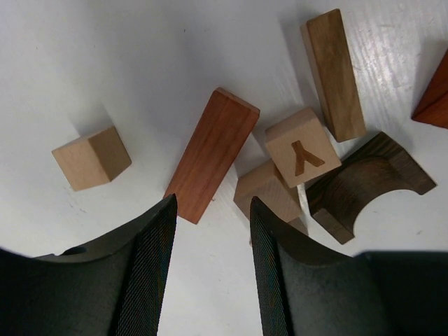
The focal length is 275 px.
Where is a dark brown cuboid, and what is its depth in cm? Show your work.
Position in the image: (335, 73)
Opposite edges: (319, 15), (347, 140)
Apparent size = sqrt((347 - 319)^2 + (140 - 15)^2) = 128 px
Physical size ≈ 5.9 cm
Depth = focal length * physical size / apparent size = 275 * 5.9 / 128 = 12.7 cm
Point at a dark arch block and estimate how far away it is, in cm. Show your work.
Position in the image: (367, 183)
Opposite edges: (321, 225), (411, 157)
Apparent size = sqrt((411 - 321)^2 + (225 - 157)^2) = 113 px
Physical size ≈ 6.0 cm
Depth = focal length * physical size / apparent size = 275 * 6.0 / 113 = 14.6 cm
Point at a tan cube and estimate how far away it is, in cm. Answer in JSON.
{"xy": [92, 157], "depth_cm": 16.5}
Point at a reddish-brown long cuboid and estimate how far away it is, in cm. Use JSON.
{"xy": [211, 155], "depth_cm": 16.8}
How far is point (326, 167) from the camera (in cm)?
14.5
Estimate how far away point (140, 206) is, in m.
0.211
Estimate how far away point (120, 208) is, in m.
0.215
